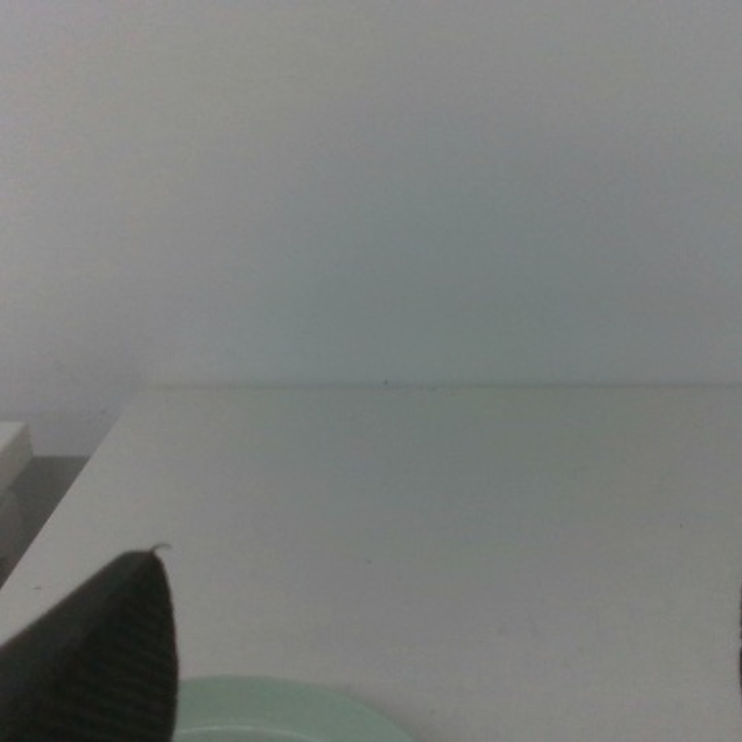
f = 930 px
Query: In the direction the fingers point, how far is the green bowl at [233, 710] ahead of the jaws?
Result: About 0.199 metres
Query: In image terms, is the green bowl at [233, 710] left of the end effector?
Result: Yes
